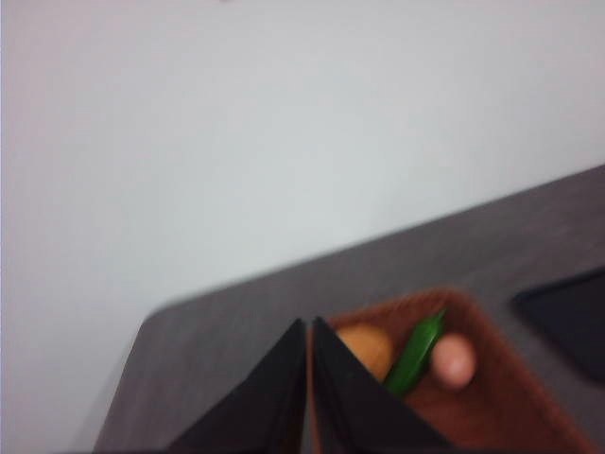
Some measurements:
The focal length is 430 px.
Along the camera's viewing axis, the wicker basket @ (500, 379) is 15.7 inches out.
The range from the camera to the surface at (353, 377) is 3.5 inches.
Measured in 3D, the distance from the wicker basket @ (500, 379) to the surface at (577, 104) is 23.5 inches.
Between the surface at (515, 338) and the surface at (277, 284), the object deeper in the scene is the surface at (277, 284).
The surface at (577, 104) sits 30.2 inches from the camera.
